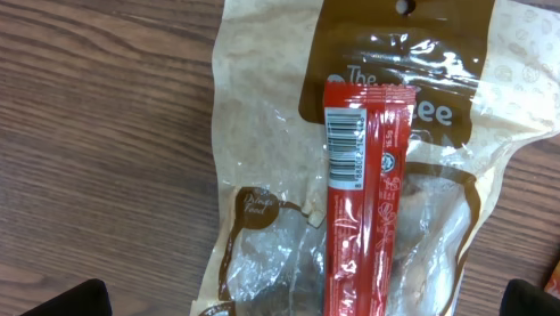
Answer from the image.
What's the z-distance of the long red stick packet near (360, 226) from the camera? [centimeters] roughly 15.2 cm
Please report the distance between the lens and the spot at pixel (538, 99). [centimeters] roughly 14.6 cm
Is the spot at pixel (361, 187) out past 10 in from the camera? no
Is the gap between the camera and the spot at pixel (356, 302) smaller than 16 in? yes
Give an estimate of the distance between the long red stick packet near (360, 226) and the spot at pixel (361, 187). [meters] roughly 0.018 m
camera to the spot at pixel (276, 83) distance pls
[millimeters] roughly 156 mm
